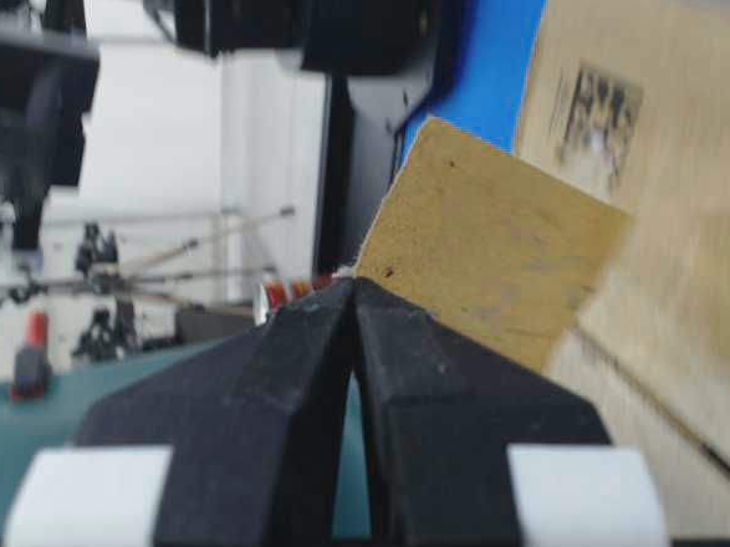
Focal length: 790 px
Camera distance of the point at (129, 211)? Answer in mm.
4024 millimeters from the camera.
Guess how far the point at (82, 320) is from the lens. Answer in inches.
Its depth is about 144.2 inches.
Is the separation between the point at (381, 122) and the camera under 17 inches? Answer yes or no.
No.
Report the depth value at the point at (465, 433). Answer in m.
Its depth is about 0.071 meters.
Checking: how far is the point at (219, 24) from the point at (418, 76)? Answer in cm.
That's roughly 14.3 centimeters.
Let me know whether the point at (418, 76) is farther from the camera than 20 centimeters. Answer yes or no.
Yes.
